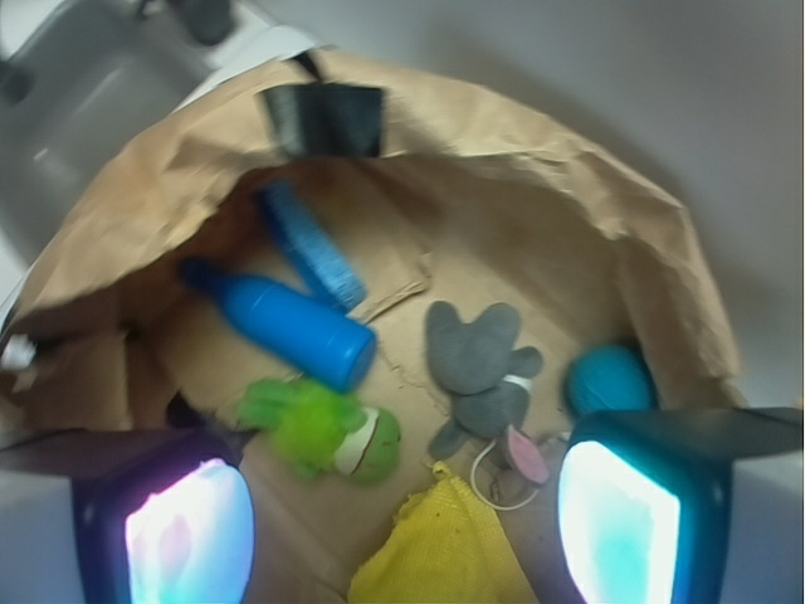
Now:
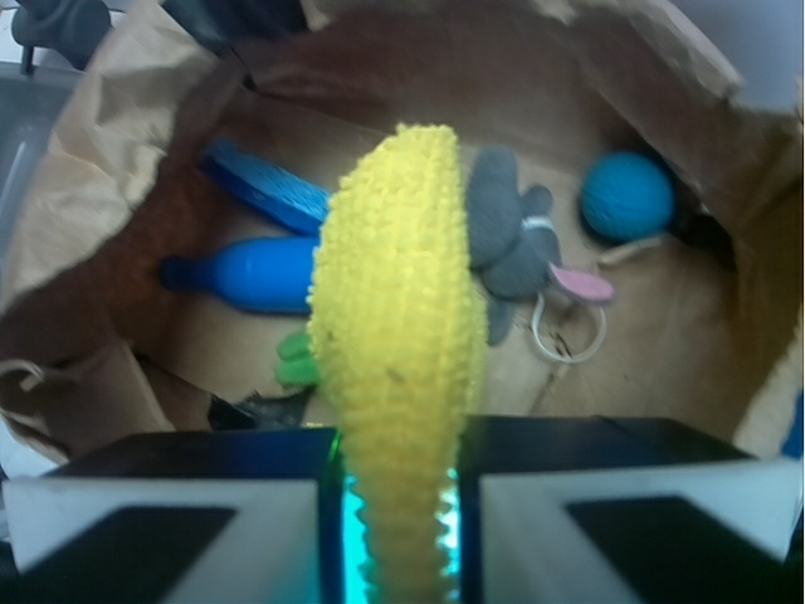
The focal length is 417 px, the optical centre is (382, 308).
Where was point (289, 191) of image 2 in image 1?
[317, 254]
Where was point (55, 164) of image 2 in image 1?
[118, 179]
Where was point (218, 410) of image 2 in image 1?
[174, 407]
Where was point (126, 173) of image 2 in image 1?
[175, 219]
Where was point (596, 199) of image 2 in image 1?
[581, 381]
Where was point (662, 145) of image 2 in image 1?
[655, 369]
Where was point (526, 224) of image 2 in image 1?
[507, 379]
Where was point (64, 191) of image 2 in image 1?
[115, 216]
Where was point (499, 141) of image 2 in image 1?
[525, 283]
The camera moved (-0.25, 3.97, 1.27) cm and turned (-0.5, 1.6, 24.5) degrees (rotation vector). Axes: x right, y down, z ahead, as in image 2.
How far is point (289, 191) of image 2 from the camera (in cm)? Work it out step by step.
In image 1: (317, 254)
Lens distortion: small
With the camera's turn undone = (317, 254) rotated by (0.5, -1.6, -24.5) degrees = (288, 285)
Parallax in y = 285 − 191 = 94 px
Pixels from centre = 285 − 308 = -23 px
Depth = (focal length × move down − pixels from centre × move ahead) ÷ parallax = (417 × 3.97 − (-23) × 1.27) ÷ 94 = (1655.49 − (-29.21)) ÷ 94 = 1684.7 ÷ 94 = 17.9 cm
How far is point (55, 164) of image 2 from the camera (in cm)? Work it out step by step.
In image 1: (118, 179)
Lens distortion: too large to triangulate
Estimated depth ≈ 11.7 cm
